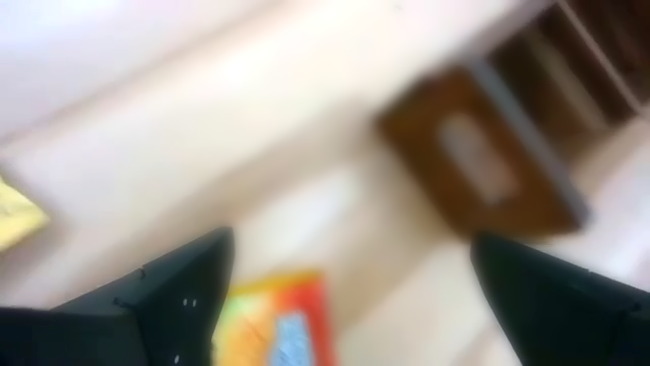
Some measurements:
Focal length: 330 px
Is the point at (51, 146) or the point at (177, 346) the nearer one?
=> The point at (177, 346)
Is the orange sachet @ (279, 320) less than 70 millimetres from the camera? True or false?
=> False
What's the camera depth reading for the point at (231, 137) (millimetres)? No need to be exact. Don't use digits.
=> One hundred forty-five millimetres
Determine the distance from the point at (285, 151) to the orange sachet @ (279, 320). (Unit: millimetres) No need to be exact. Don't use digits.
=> Seventy-three millimetres
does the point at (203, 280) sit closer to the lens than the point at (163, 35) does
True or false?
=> True
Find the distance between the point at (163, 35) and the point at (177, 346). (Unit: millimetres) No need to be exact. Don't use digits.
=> One hundred thirty millimetres
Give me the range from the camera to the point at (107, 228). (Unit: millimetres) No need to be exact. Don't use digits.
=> One hundred twenty-seven millimetres
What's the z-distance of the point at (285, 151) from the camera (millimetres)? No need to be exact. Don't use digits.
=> One hundred fifty-one millimetres
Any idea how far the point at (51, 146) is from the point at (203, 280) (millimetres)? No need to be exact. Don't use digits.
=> Ninety-five millimetres
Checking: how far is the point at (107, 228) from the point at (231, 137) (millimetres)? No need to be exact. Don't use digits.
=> Sixty millimetres
